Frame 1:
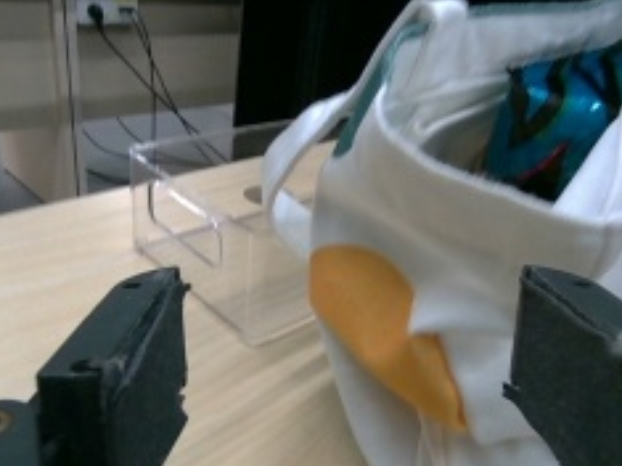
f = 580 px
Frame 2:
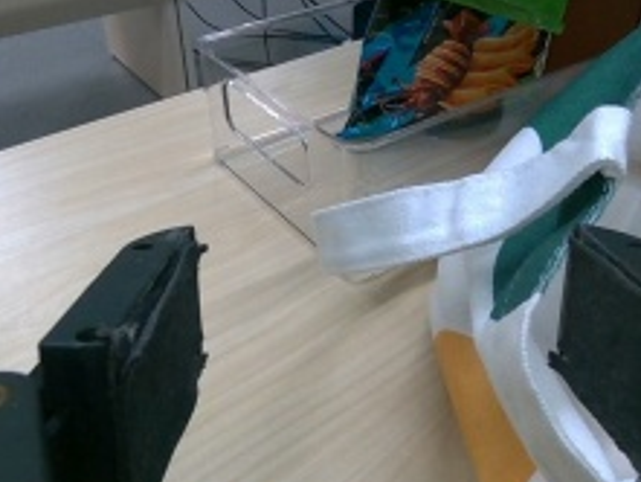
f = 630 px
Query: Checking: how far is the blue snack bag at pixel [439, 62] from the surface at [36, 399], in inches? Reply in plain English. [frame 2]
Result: Just about 13.5 in.
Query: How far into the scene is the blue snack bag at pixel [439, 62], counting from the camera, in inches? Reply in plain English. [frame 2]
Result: The camera is 14.5 in from the blue snack bag at pixel [439, 62].
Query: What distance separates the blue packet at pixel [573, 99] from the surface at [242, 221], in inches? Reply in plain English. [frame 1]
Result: approx 7.1 in
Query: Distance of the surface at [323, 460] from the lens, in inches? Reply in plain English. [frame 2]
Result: I'd say 9.6 in.
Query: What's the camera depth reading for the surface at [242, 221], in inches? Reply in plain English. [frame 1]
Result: The camera is 13.0 in from the surface at [242, 221].
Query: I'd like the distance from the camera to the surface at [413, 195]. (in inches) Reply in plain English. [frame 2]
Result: Looks like 7.8 in.
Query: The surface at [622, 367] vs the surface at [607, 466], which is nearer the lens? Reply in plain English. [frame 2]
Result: The closer one is the surface at [622, 367].
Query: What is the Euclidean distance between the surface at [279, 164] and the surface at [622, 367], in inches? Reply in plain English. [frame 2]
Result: 10.8 in
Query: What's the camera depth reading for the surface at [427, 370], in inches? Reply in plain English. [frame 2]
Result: The camera is 10.9 in from the surface at [427, 370].
